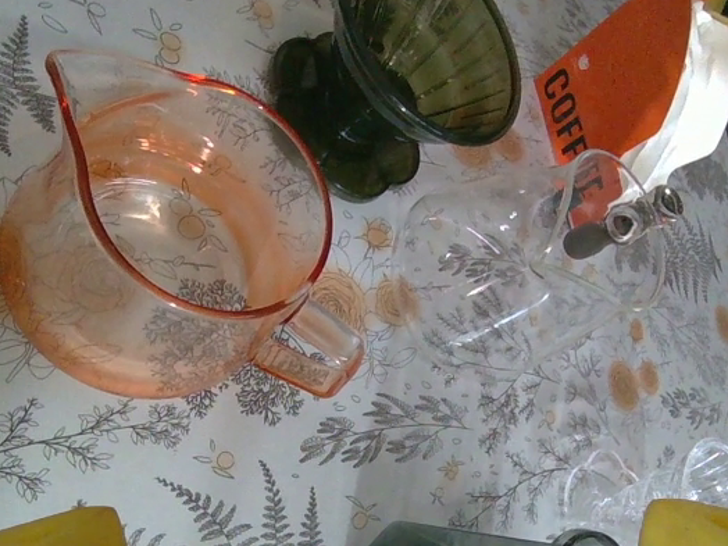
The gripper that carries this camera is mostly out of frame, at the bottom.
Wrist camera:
TCP line-up move for the orange pitcher (centimetres)	left: 9.1, up: 0.5
remaining end effector advance to the orange pitcher (centimetres)	15.5
